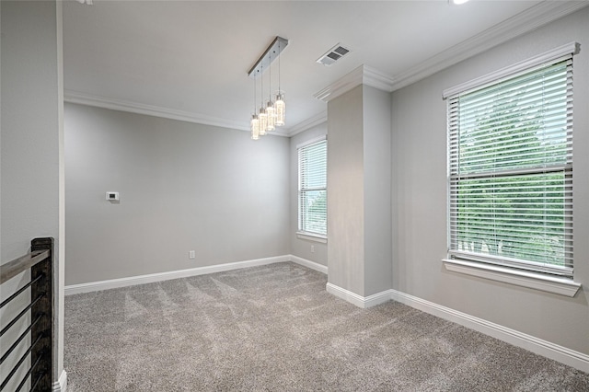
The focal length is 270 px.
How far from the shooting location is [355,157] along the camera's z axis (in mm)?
3137

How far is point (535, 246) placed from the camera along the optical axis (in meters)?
2.14

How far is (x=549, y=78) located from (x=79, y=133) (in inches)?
202

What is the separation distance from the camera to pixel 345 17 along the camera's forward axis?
212cm

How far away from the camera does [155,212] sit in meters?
4.07

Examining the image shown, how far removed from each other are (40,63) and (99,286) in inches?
123

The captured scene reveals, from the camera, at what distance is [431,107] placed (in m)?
2.83

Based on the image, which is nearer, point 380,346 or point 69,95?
point 380,346

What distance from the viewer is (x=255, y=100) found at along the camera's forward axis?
3713 millimetres

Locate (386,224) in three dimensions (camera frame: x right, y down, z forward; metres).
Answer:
(1.12, 0.34, 3.22)

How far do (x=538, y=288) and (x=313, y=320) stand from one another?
1.91 metres

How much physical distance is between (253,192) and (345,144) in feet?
7.49

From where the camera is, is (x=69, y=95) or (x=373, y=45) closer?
(x=373, y=45)

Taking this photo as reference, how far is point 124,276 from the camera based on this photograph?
12.6ft

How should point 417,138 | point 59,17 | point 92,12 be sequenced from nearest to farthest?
point 59,17
point 92,12
point 417,138

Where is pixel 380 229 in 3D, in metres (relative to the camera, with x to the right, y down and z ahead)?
(1.02, 0.40, 3.17)

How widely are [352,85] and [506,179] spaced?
6.03ft

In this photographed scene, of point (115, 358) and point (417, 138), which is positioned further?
point (417, 138)

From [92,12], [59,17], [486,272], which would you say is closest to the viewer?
[59,17]

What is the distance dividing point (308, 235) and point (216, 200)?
1736 millimetres

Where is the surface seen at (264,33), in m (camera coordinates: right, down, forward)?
(-0.26, -1.39, 2.29)

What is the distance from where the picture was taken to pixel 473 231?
100 inches

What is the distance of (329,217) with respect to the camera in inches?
140
